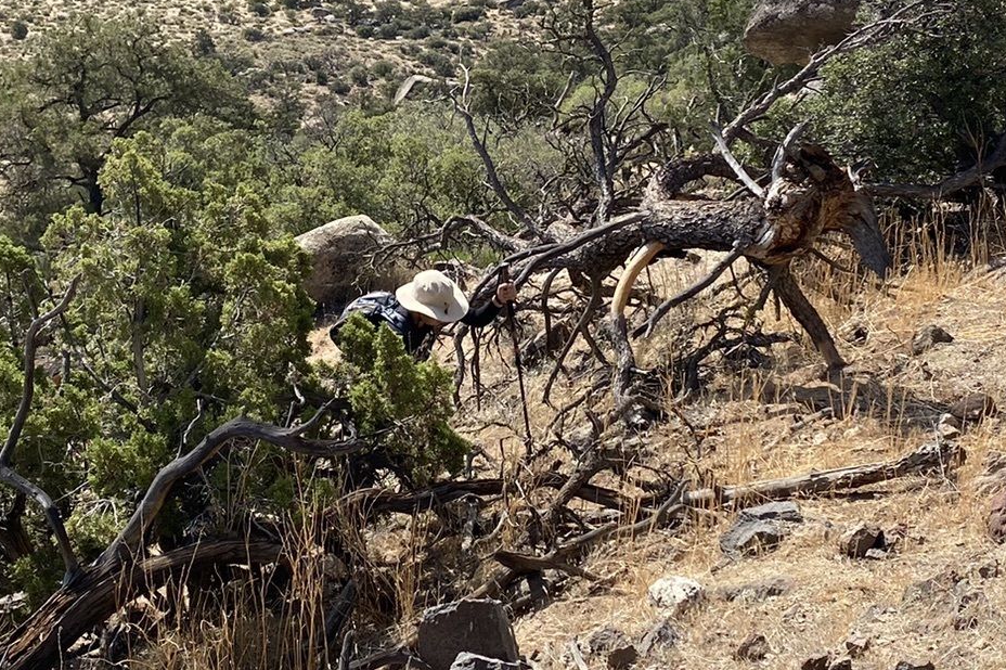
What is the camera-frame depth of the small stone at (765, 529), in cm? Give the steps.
Edge pixels: (719, 539), (802, 516)
Actual span across the view ≈ 32.6 cm
Span in the image = sqrt((802 - 719)^2 + (539 - 516)^2) = 86 px
Focal length ≈ 1430 px
Depth = focal length * actual span / span in the image = 1430 * 32.6 / 86 = 542.1 cm
